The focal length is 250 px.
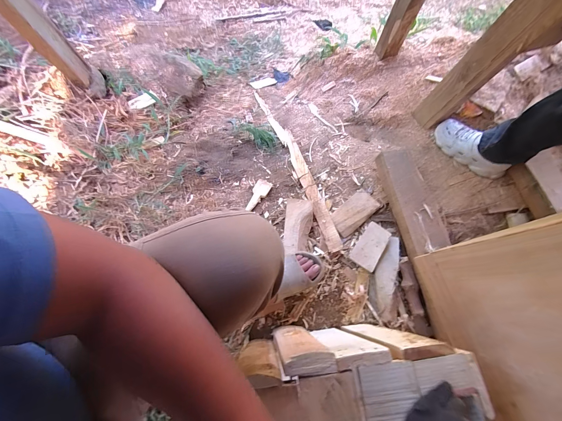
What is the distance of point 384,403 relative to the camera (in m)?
0.393

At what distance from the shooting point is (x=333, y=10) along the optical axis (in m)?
1.815

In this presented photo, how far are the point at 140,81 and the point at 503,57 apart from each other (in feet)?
4.090

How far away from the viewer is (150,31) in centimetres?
146.3

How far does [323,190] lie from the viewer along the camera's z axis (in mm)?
937

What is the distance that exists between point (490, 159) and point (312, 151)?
61.9 centimetres

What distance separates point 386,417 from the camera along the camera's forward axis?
0.387 m

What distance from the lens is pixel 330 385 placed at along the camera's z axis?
39.8 cm

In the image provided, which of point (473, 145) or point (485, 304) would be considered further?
point (473, 145)

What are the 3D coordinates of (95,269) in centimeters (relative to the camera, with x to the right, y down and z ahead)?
(-15.7, 5.0, 21.5)

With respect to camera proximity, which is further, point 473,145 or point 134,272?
point 473,145

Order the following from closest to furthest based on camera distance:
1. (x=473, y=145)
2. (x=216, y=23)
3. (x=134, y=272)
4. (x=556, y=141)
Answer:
(x=134, y=272), (x=556, y=141), (x=473, y=145), (x=216, y=23)

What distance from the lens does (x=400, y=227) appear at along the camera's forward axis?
83.2cm

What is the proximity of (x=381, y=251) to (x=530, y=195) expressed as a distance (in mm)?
562

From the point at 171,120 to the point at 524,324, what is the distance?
46.78 inches

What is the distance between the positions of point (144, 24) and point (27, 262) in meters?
1.845

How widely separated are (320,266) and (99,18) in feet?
6.492

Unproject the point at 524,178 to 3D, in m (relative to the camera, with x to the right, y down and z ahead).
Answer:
(0.836, -0.110, 0.875)

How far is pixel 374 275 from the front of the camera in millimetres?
815

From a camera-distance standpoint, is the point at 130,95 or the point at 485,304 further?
the point at 130,95

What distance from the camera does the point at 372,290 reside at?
0.804m

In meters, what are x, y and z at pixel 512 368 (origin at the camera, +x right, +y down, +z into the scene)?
(0.496, 0.339, 0.546)

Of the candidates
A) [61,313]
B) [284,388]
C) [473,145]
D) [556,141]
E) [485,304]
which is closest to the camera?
[61,313]
